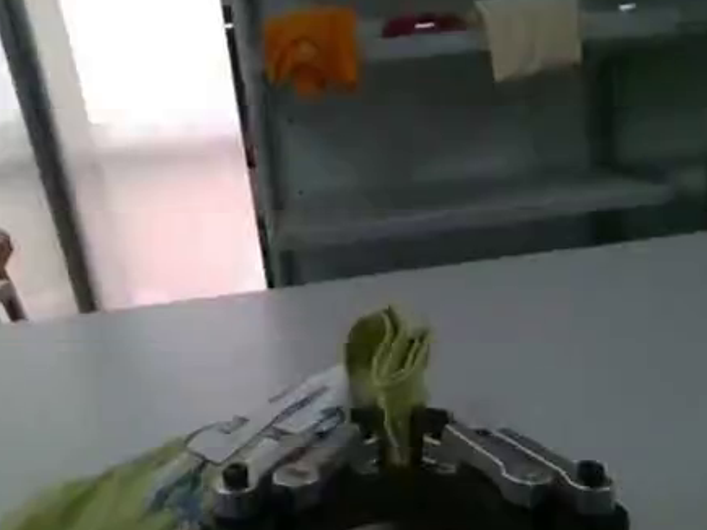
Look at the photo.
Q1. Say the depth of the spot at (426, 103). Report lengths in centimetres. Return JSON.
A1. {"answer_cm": 146}

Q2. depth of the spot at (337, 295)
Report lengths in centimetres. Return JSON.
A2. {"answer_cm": 59}

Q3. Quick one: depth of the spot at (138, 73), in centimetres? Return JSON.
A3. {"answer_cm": 161}

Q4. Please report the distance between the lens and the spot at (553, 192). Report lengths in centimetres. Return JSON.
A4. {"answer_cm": 125}

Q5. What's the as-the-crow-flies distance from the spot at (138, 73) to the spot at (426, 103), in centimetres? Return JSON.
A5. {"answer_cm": 85}

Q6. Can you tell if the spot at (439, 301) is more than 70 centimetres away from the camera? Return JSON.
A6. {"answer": false}

